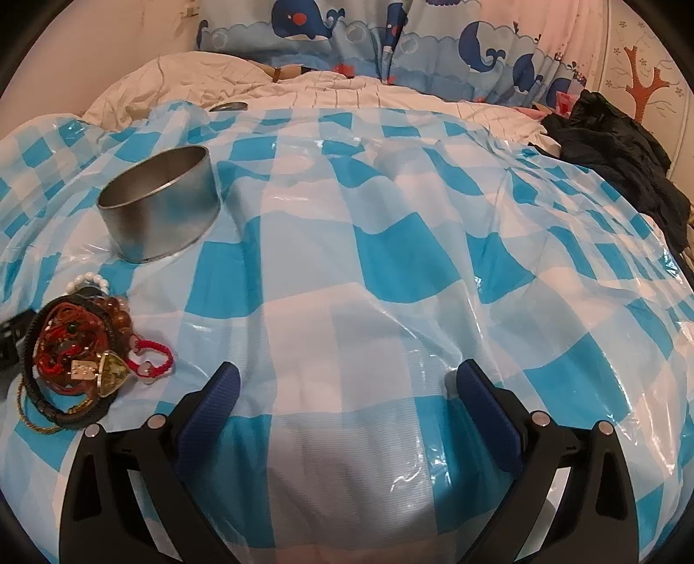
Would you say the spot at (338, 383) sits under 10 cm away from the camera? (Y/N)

Y

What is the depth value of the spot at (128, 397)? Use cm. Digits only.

7.1

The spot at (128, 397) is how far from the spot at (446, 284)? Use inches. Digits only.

5.3

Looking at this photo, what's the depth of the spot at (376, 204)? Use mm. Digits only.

138

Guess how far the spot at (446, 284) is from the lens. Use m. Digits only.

0.104

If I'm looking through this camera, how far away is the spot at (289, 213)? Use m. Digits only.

0.126

